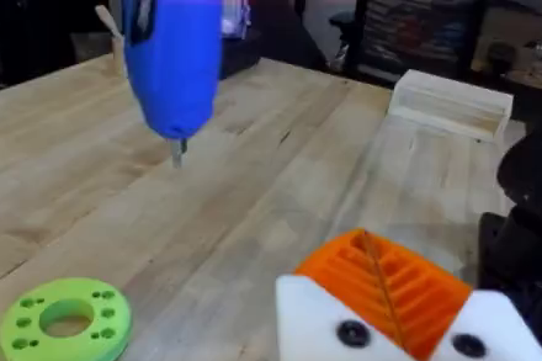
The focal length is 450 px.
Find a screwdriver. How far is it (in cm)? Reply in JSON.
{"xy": [173, 26], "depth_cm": 17.4}
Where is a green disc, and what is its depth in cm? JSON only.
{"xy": [52, 359], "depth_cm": 29.3}
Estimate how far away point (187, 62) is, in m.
0.186
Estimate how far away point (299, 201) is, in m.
0.517
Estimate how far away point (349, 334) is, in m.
0.114
